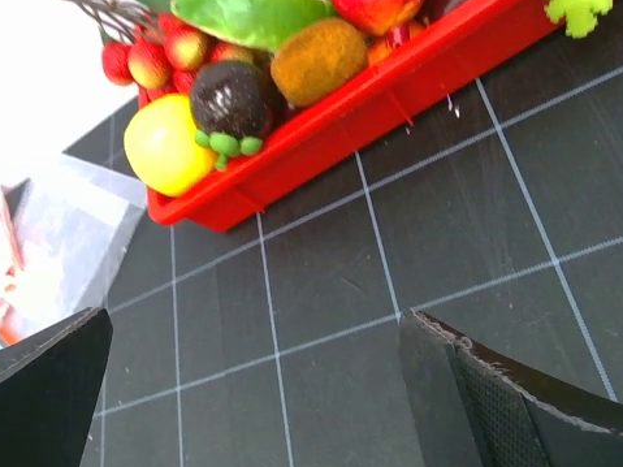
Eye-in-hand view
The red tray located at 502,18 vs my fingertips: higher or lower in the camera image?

Higher.

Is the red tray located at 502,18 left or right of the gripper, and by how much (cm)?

Right by 15.6 cm.

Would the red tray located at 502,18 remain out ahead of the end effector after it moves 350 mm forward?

No.

